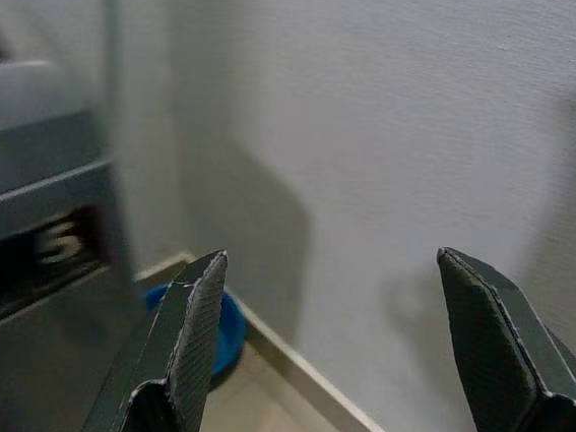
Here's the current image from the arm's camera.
<question>How far does the spot at pixel x=349, y=24 lie from the point of view of this shot? Report lengths in mm. Digits only.</question>
<answer>465</answer>
<question>What is the distance between the camera and the spot at pixel x=381, y=284? Report lengths in mm. Digits only.</question>
<answer>576</answer>
<question>Determine whether the spot at pixel x=562, y=412 is located at a distance greater than 29 millimetres from the camera. Reply YES or NO.</question>
<answer>YES</answer>
<question>What is the Euclidean distance between the spot at pixel x=349, y=24 and the spot at pixel x=81, y=114? Report lengths in mm. Digits only.</question>
<answer>374</answer>
<question>Depth-wise, which is further back, the spot at pixel x=540, y=26 or the spot at pixel x=370, y=249?</question>
<answer>spot at pixel x=370, y=249</answer>
<question>what depth is the spot at pixel x=546, y=144 at
Report lengths in mm. Digits only.</question>
<answer>367</answer>
<question>the depth at the spot at pixel x=81, y=114? Report lengths in mm. Digits only.</question>
<answer>173</answer>
